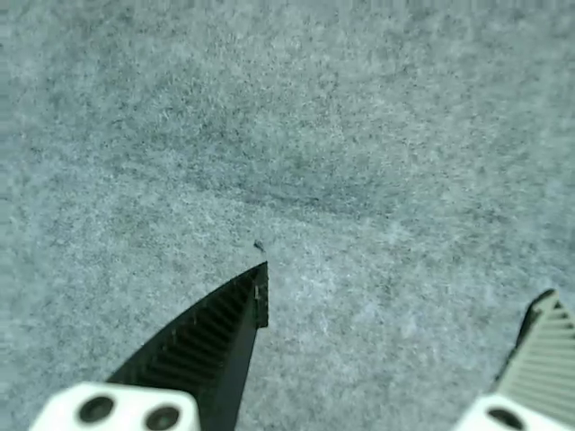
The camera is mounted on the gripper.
1. How far does the camera sit from pixel (67, 293), in cm? A rough figure will do.
Looks like 17 cm.
2. distance from camera to pixel (324, 242), in cm? A rough figure will do.
It's roughly 16 cm from the lens.
3. Pixel (433, 151) from pixel (67, 293), distance, in cm? A rough figure will do.
That's roughly 15 cm.
